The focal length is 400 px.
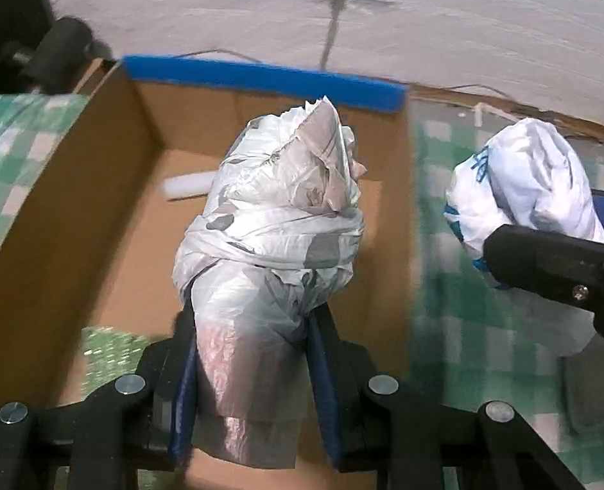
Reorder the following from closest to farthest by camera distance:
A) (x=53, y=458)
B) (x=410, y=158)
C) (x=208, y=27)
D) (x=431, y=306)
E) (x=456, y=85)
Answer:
1. (x=53, y=458)
2. (x=410, y=158)
3. (x=431, y=306)
4. (x=208, y=27)
5. (x=456, y=85)

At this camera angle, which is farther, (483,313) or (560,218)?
(483,313)

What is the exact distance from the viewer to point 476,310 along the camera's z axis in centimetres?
28.8

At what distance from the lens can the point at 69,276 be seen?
10.00 inches

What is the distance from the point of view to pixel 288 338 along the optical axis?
104mm

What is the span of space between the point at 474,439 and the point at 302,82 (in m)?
0.25

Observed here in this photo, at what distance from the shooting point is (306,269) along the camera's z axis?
108 millimetres

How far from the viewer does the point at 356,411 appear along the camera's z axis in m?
0.08

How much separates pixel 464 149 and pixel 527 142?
26.4cm

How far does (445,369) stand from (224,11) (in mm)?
832

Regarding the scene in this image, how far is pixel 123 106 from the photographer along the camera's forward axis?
280 mm

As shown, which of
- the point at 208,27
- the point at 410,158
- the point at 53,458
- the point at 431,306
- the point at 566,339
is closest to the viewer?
the point at 53,458

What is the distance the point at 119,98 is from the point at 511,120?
0.98 meters

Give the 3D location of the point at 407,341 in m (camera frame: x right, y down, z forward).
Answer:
(0.047, 0.043, 0.167)

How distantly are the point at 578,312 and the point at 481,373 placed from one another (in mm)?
170

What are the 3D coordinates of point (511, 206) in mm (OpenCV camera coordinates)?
(66, -11, 111)

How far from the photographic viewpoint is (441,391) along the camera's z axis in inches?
9.93

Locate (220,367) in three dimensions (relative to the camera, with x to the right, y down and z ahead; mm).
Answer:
(-20, 31, 94)

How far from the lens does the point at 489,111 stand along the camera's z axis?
2.995 ft

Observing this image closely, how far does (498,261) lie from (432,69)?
0.89 metres

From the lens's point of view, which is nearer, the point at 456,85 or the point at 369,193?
the point at 369,193

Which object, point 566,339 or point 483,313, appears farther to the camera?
point 483,313

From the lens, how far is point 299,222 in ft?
0.35
